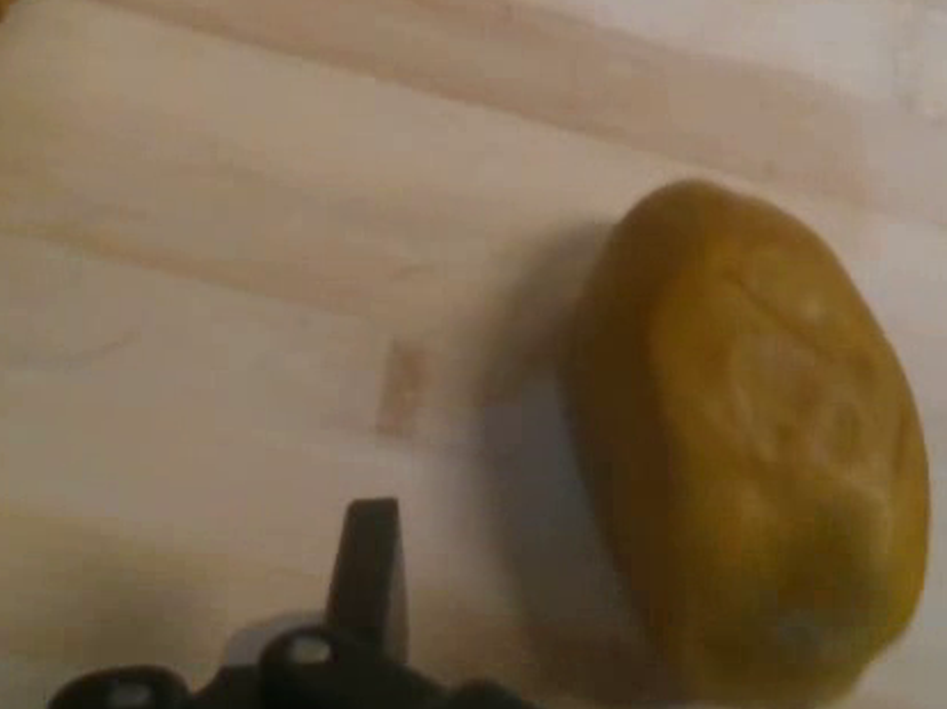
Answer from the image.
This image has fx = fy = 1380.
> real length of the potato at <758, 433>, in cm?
I'd guess 9.1 cm.
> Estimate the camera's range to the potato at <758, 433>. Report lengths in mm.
About 216 mm from the camera.
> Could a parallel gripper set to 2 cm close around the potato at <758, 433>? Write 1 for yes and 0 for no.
0
